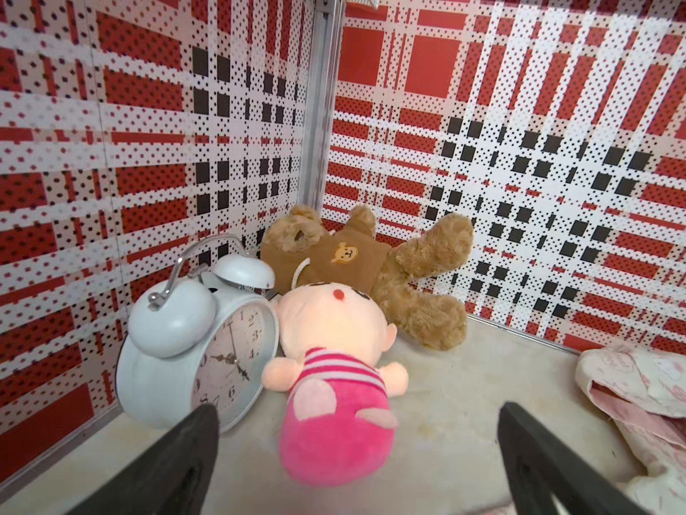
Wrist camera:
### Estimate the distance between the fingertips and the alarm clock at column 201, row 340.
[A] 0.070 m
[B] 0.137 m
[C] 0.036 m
B

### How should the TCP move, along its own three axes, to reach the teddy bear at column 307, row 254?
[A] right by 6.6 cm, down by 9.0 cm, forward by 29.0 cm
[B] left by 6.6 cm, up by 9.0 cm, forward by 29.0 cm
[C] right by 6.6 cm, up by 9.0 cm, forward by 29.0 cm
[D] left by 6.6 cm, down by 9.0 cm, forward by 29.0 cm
D

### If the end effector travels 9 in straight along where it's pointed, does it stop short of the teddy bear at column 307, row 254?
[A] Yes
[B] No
A

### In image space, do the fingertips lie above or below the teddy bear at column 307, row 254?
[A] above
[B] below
B

